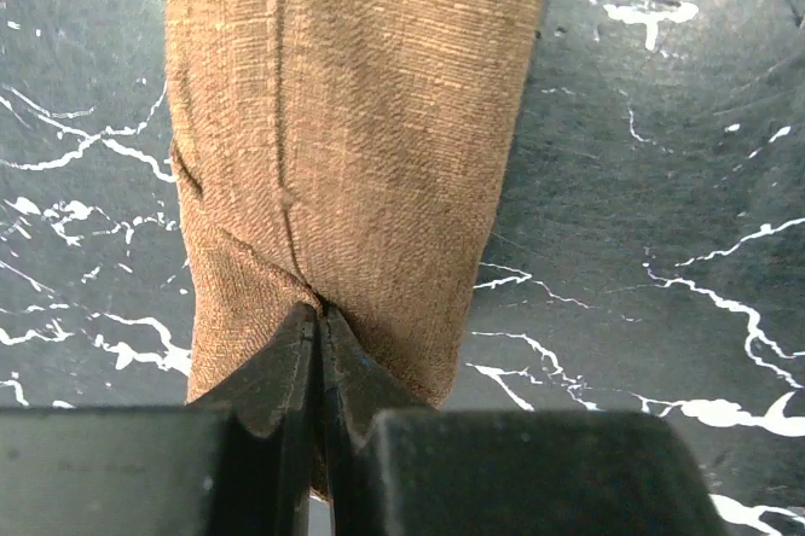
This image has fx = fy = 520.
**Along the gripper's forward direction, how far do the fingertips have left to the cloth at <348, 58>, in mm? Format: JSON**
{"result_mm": 6}

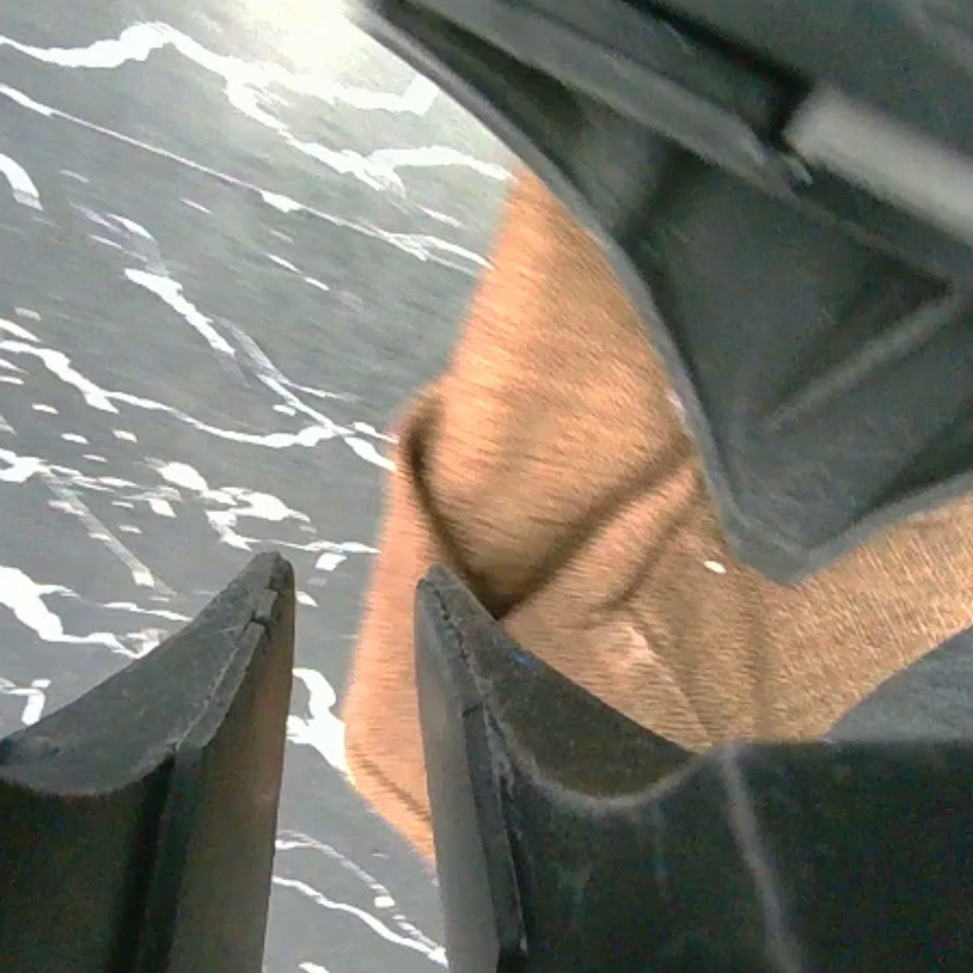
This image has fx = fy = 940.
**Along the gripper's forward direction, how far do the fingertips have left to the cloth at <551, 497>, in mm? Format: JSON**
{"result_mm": 27}

